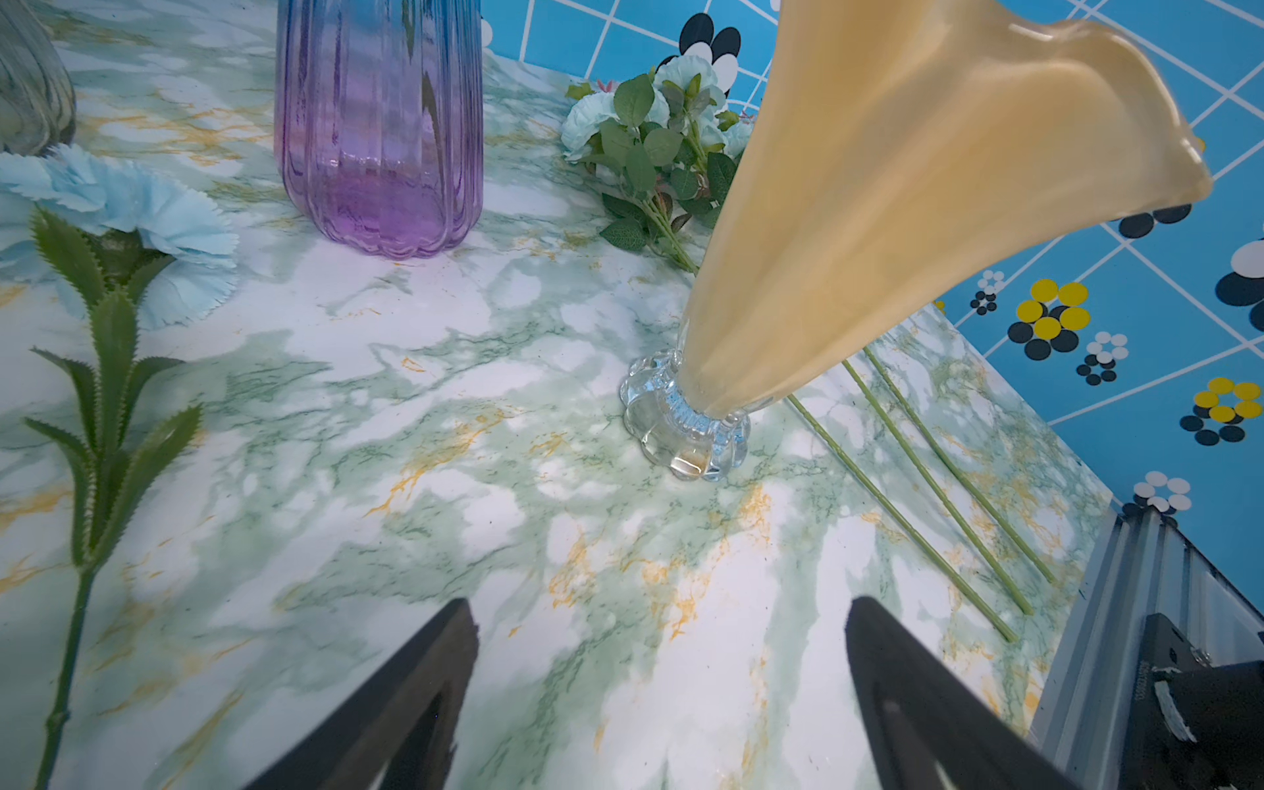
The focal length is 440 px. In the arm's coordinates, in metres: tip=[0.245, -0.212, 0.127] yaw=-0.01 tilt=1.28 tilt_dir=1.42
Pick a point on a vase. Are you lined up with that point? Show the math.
Vase: pixel (379, 64)
Going straight down, the gripper lands at: (526, 714)
Offset right in the image ~ -0.141 m
Offset up in the image ~ 0.220 m
Image right, in the arm's axes = (cos(yaw), sin(yaw)) = (cos(-0.01), sin(-0.01)) = (1.000, -0.010)
Image up, in the arm's axes = (-sin(yaw), cos(yaw)) = (0.010, 1.000)
Move = offset right * image right + offset up * image up = -0.141 * (1.000, -0.010) + 0.220 * (0.010, 1.000) = (-0.139, 0.221) m
Target = tip + move = (0.245, -0.212) + (-0.139, 0.221) = (0.106, 0.009) m
Distance to move = sqrt((-0.139)**2 + 0.221**2) = 0.261 m
Lined up (within 0.02 m)? 0.261 >= 0.02, so no
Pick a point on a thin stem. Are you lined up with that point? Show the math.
Thin stem: pixel (976, 498)
Going straight down, the gripper lands at: (526, 714)
Offset right in the image ~ 0.368 m
Offset up in the image ~ 0.168 m
Image right, in the arm's axes = (cos(yaw), sin(yaw)) = (cos(-0.01), sin(-0.01)) = (1.000, -0.010)
Image up, in the arm's axes = (-sin(yaw), cos(yaw)) = (0.010, 1.000)
Move = offset right * image right + offset up * image up = 0.368 * (1.000, -0.010) + 0.168 * (0.010, 1.000) = (0.370, 0.164) m
Target = tip + move = (0.245, -0.212) + (0.370, 0.164) = (0.615, -0.048) m
Distance to move = sqrt(0.370**2 + 0.164**2) = 0.405 m
Lined up (within 0.02 m)? 0.405 >= 0.02, so no
